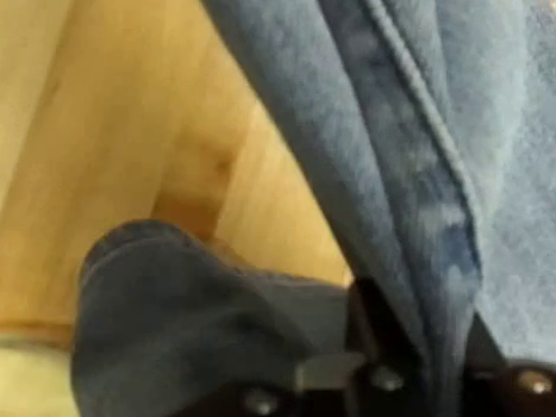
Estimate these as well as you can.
Can you tell how far the point at (138, 72) is from the camera? In mm, please. Roughly is fine. Answer in JSON. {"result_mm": 330}
quick q: the point at (85, 112) under 800 millimetres from the cam? Answer in JSON. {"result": true}
i need the depth for the point at (211, 33)
In mm, please. Roughly is fine. Answer in JSON. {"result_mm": 338}
Give me the depth of the point at (7, 167). In mm, please. Roughly is fine. Answer in JSON. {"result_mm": 314}
please estimate depth for the point at (214, 159)
In mm, please. Roughly is fine. Answer in JSON. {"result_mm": 339}
